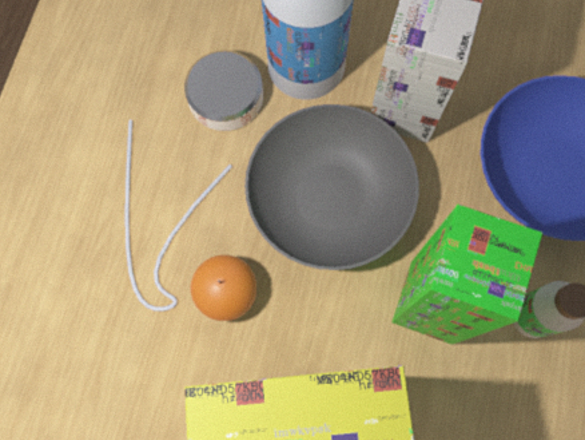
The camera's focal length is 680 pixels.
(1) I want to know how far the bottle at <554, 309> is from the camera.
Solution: 60.1 centimeters.
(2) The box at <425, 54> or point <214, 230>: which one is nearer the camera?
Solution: The box at <425, 54>.
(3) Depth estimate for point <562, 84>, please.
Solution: 72.0 centimeters.
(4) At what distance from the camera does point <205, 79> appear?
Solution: 73.1 centimeters.
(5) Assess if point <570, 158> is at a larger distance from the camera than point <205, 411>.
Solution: Yes.
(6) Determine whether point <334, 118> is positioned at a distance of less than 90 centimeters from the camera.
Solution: Yes.
